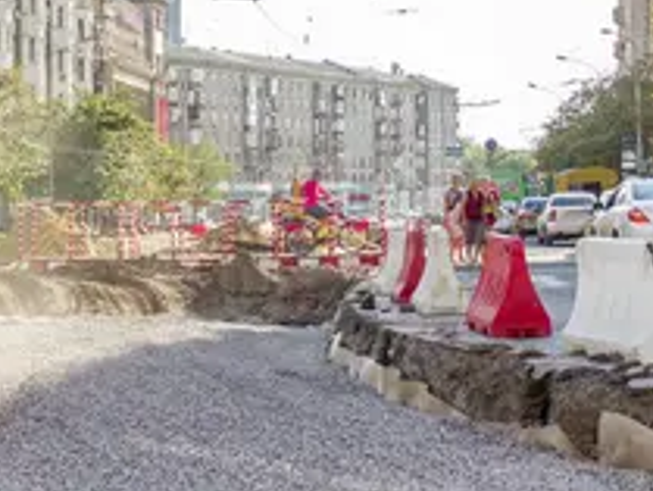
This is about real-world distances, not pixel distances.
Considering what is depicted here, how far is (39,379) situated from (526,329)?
3741 mm

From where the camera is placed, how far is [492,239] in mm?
15166

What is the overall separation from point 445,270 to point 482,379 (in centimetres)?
606

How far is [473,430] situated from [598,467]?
1794mm

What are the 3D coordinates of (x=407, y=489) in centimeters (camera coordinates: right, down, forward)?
(37, 112, 857)

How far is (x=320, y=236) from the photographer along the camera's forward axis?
3343 cm

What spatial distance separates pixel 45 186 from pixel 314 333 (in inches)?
2303

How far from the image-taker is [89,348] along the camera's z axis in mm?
16694

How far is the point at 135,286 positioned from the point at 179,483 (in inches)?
696

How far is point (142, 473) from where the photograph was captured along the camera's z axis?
8842 millimetres

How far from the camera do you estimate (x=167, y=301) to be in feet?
84.3

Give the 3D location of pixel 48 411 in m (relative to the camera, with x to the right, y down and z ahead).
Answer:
(-1.71, 1.02, 11.29)

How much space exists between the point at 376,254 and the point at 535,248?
643 inches

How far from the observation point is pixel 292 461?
31.1ft

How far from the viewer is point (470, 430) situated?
37.3ft

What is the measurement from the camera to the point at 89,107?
78.6m

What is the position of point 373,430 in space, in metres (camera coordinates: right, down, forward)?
(0.28, 1.10, 11.06)

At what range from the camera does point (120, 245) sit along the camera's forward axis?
3538cm
